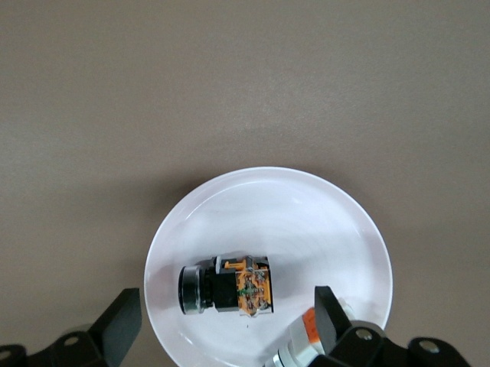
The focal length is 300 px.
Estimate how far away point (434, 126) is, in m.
0.221
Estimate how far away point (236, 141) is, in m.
0.225
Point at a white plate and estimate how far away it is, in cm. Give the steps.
Location: (283, 214)
Edge pixels: (145, 300), (376, 228)
Size in pixels = sqrt((376 - 145)^2 + (300 - 228)^2) = 242 px
Actual size ≈ 18.1 cm
Distance from the camera = focal length * actual size / size in pixels = 300 * 18.1 / 242 = 22.4 cm
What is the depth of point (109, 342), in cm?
11.6
